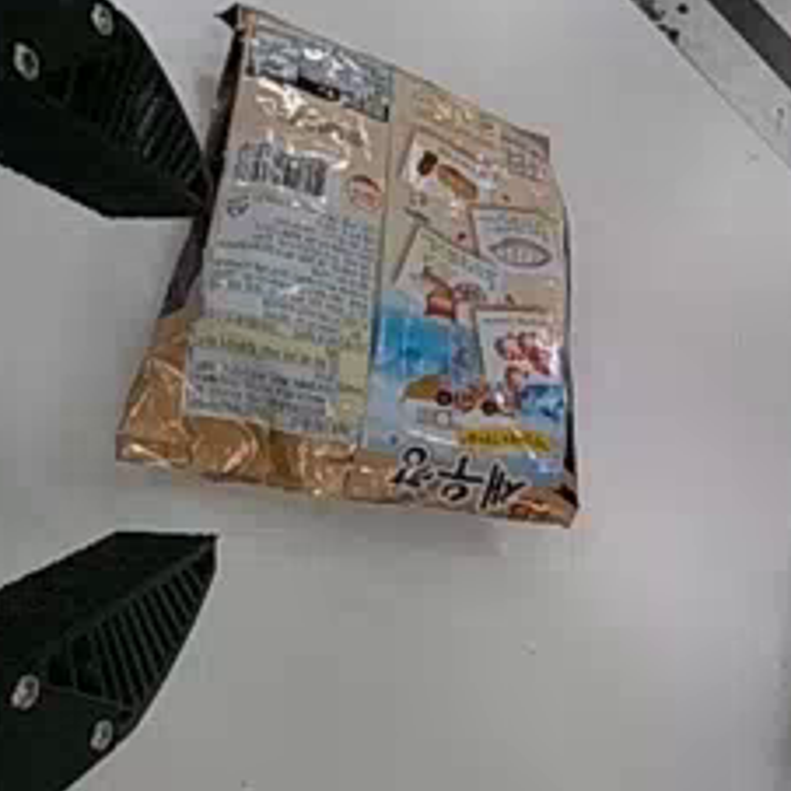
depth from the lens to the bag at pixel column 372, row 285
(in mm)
286
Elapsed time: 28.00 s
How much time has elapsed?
28.00 s have elapsed.
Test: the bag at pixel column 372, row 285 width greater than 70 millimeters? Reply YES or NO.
YES
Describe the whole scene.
A brown packet printed with a barcode, blocks of text and small pictures lies on a plain whitish surface. Two black ribbed gripper fingers reach in from the left, one above the other. A metallic-looking strip with dark marks crosses the top right corner.
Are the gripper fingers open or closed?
They are open, with a wide gap between them.
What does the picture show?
A shiny brown package with Korean writing lies on a pale surface near two black gripper fingers.
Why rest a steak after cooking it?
Resting helps the meat hold on to its juices when it is cut.
